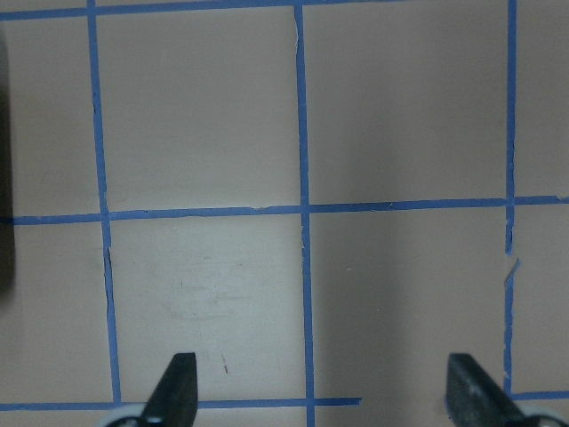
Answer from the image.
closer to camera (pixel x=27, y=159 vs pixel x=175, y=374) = pixel x=175, y=374
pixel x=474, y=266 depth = 0.489 meters
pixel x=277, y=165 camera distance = 0.486 meters
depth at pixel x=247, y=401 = 0.509 meters
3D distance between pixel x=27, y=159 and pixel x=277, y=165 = 0.301 meters
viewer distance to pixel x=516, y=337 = 0.495 meters
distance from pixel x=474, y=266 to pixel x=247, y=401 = 0.321 meters
